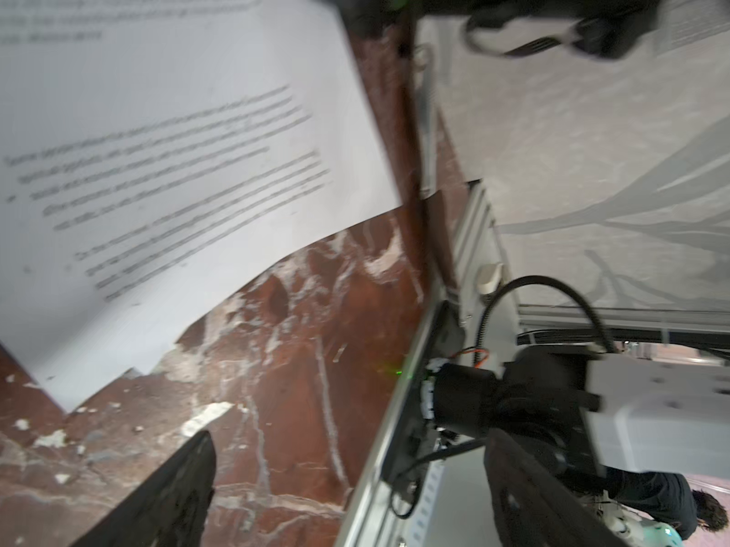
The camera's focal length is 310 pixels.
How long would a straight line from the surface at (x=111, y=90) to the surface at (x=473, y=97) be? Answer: 41.4 centimeters.
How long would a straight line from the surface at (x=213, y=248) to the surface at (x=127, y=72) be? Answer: 8.5 centimeters.
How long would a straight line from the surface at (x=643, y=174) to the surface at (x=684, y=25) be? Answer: 15.0 centimeters.
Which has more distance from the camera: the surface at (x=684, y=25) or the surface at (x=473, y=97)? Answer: The surface at (x=473, y=97).
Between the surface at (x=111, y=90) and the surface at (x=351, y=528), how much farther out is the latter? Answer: 11.5 centimeters.
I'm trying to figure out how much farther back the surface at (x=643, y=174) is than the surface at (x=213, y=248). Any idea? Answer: 23.8 centimeters.
